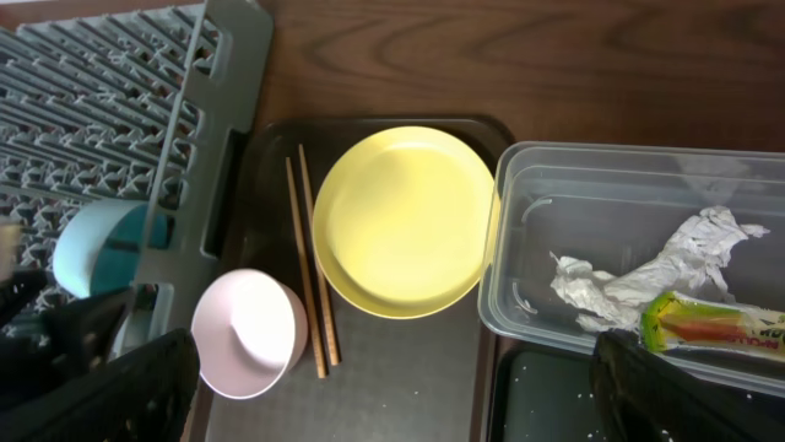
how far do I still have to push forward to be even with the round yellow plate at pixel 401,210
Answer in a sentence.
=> The gripper's remaining advance to be level with the round yellow plate at pixel 401,210 is 296mm.
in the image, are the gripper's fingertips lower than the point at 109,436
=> Nope.
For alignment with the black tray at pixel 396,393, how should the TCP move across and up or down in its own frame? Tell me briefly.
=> Move 6mm right and 227mm down.
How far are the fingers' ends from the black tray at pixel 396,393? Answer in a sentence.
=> From the fingertips, the distance to the black tray at pixel 396,393 comes to 299mm.
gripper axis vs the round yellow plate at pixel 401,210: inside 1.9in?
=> Nope
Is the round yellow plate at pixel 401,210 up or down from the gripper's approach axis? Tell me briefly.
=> Go down.
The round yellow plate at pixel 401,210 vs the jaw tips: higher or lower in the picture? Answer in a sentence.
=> The round yellow plate at pixel 401,210 is higher in the picture.
